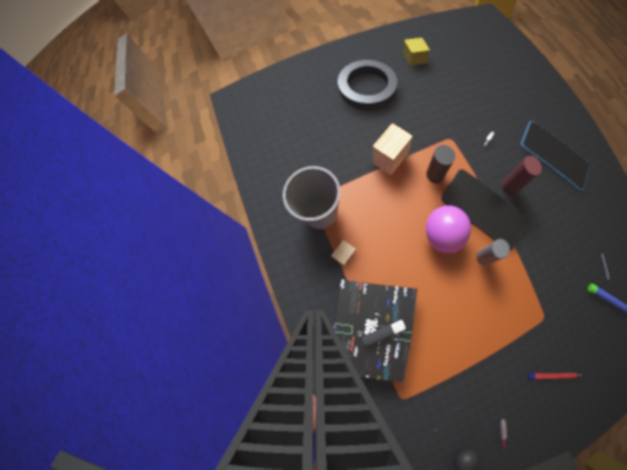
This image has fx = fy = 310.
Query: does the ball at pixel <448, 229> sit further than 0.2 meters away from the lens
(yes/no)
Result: Yes.
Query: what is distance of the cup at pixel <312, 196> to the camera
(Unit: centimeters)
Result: About 47.5 centimeters.
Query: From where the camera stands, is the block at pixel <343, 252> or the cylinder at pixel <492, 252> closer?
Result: The cylinder.
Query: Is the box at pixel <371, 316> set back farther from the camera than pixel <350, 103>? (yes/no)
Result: No.
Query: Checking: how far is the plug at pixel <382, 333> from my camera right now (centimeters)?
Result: About 37.1 centimeters.
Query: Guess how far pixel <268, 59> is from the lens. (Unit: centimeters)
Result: About 162.5 centimeters.
